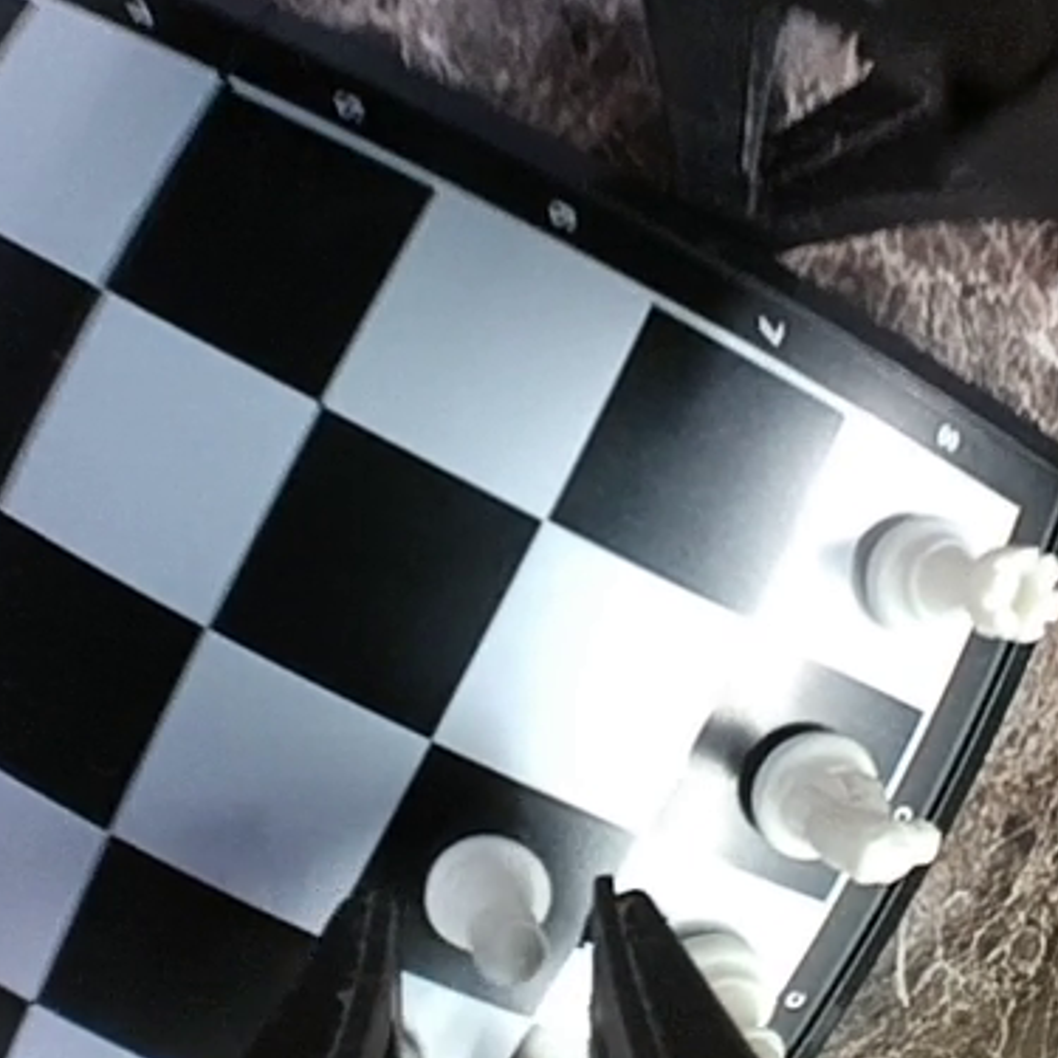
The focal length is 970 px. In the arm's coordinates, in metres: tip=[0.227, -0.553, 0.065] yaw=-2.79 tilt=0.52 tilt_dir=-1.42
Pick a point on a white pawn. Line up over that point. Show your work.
White pawn: at (819, 799)
Going straight down, the gripper lands at: (477, 873)
Offset right in the picture ≈ 0.042 m
Offset up in the picture ≈ 0.008 m
Picture right, in the arm's axes = (cos(yaw), sin(yaw)) = (cos(-2.79), sin(-2.79)) = (-0.939, -0.344)
Picture up, in the arm's axes = (-sin(yaw), cos(yaw)) = (0.344, -0.939)
Move = offset right * picture right + offset up * picture up = 0.042 * (-0.939, -0.344) + 0.008 * (0.344, -0.939) = (-0.037, -0.022) m
Target = tip + move = (0.227, -0.553) + (-0.037, -0.022) = (0.190, -0.575) m
Distance to move = sqrt((-0.037)^2 + (-0.022)^2) = 0.043 m
Lined up to begin with (within 0.02 m)? 0.043 >= 0.02, so no
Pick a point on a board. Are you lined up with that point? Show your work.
Board: at (187, 486)
Going straight down, the gripper lands at: (477, 873)
Offset right in the picture ≈ -0.034 m
Offset up in the picture ≈ 0.049 m
Picture right, in the arm's axes = (cos(yaw), sin(yaw)) = (cos(-2.79), sin(-2.79)) = (-0.939, -0.344)
Picture up, in the arm's axes = (-sin(yaw), cos(yaw)) = (0.344, -0.939)
Move = offset right * picture right + offset up * picture up = -0.034 * (-0.939, -0.344) + 0.049 * (0.344, -0.939) = (0.049, -0.034) m
Target = tip + move = (0.227, -0.553) + (0.049, -0.034) = (0.276, -0.587) m
Distance to move = sqrt(0.049^2 + (-0.034)^2) = 0.060 m
Lined up (within 0.02 m)? 0.060 >= 0.02, so no
